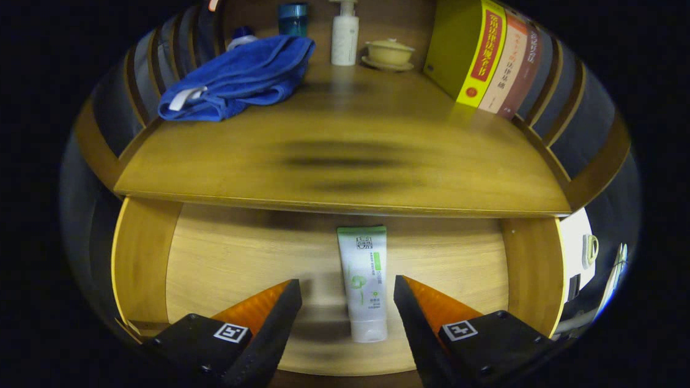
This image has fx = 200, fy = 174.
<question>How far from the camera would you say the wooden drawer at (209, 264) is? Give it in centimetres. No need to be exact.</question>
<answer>Roughly 20 cm.</answer>
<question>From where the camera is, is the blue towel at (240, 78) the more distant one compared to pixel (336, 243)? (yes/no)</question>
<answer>No.</answer>
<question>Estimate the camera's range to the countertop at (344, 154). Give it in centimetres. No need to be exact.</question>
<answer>Roughly 14 cm.</answer>
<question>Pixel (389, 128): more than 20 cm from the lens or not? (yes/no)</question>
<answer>No.</answer>
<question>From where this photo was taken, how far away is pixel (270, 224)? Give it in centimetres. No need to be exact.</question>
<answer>Roughly 24 cm.</answer>
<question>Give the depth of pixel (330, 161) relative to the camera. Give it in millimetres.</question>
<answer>Roughly 131 mm.</answer>
